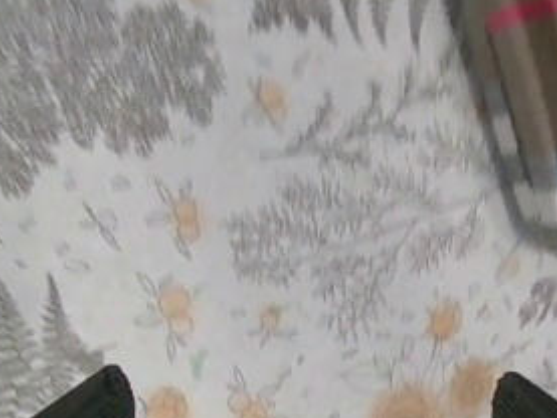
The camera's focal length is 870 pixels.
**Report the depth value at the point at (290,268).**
Its depth is about 0.369 metres.

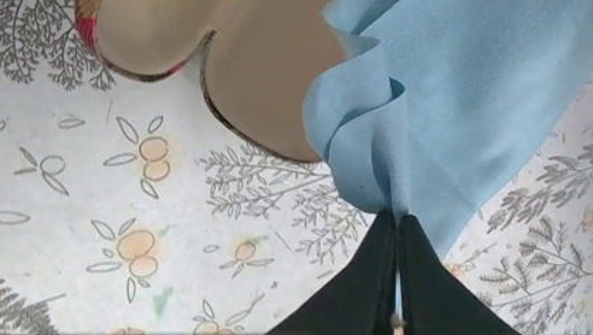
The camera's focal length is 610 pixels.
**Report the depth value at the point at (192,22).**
Its depth is about 0.198 metres.

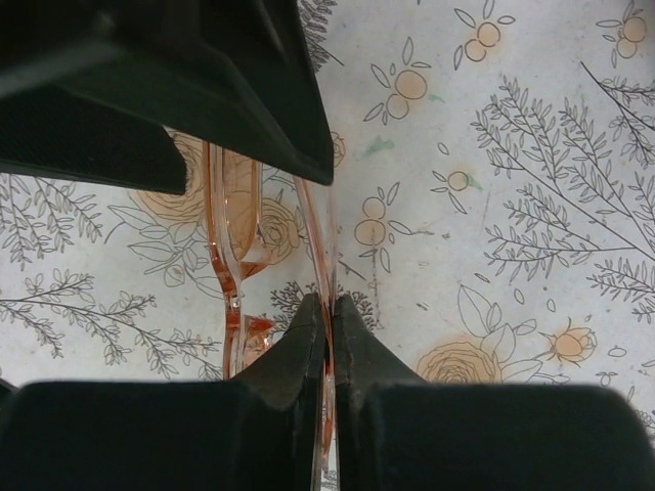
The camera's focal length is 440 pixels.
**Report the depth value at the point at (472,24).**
Its depth is about 0.174 metres.

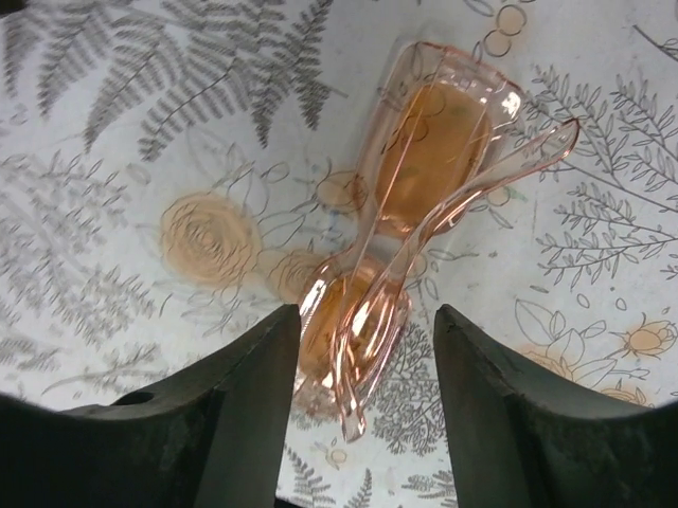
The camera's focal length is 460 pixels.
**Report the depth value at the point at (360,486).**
Its depth is about 0.220 metres.

